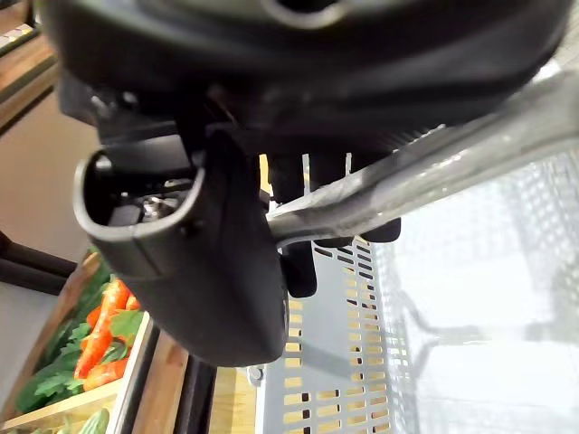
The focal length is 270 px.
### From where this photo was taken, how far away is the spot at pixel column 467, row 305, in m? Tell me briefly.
Around 0.291 m.

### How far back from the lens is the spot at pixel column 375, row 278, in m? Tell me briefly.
0.351 m, roughly.

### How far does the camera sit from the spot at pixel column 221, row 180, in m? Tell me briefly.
About 0.060 m from the camera.

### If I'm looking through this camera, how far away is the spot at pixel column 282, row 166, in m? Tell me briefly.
I'd estimate 0.108 m.

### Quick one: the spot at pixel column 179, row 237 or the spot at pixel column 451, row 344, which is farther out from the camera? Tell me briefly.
The spot at pixel column 451, row 344.

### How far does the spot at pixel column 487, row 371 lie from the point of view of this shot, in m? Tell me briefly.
About 0.262 m from the camera.

